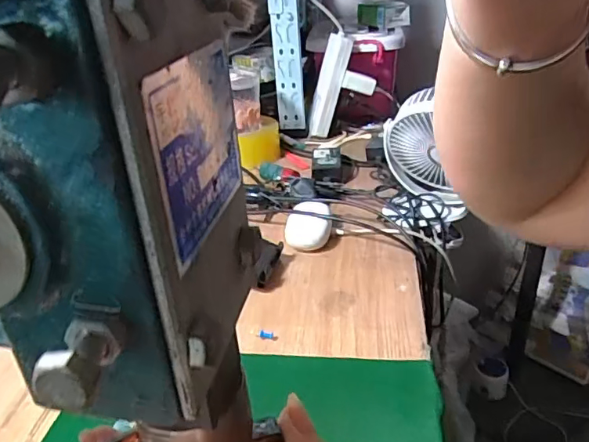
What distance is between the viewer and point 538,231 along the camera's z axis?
299 millimetres

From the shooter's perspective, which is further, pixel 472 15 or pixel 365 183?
pixel 365 183

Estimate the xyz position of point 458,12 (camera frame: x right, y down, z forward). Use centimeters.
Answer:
(5.7, -7.2, 17.8)

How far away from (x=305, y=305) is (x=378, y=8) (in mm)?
825

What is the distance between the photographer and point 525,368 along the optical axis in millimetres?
1397

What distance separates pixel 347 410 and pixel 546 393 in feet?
3.805

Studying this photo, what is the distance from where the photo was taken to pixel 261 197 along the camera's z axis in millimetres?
705

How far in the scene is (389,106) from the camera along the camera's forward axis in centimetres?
101.8

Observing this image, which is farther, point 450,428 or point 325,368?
point 450,428

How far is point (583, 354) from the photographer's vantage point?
1353 millimetres

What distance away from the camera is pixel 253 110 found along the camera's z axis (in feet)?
2.883

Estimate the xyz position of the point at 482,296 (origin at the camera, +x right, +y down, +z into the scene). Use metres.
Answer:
(0.544, 0.219, 1.498)

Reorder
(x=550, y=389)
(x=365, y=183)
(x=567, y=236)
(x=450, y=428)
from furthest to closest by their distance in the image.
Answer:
(x=550, y=389)
(x=450, y=428)
(x=365, y=183)
(x=567, y=236)

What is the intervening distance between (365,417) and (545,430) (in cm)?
113.3

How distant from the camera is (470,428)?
3.135 ft

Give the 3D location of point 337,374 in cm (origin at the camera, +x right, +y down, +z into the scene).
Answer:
(3.9, 13.6, 45.8)

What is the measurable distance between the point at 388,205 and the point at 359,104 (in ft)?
1.189

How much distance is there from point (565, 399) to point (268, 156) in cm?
104.6

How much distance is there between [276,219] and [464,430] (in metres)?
0.573

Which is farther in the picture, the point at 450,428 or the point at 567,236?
the point at 450,428

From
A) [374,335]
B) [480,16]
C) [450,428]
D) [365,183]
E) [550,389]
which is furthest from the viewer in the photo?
[550,389]

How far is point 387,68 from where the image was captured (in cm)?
104.3

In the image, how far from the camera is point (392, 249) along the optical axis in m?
0.631
